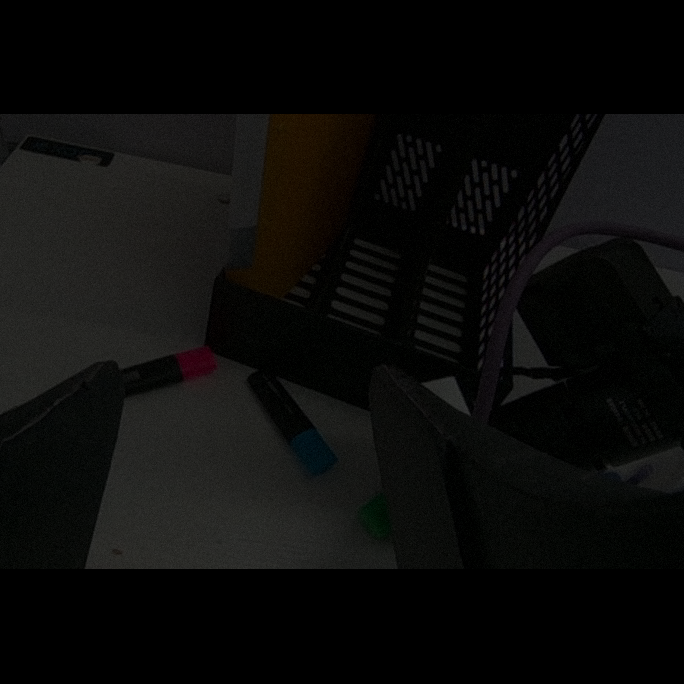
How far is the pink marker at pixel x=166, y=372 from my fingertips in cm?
About 34 centimeters
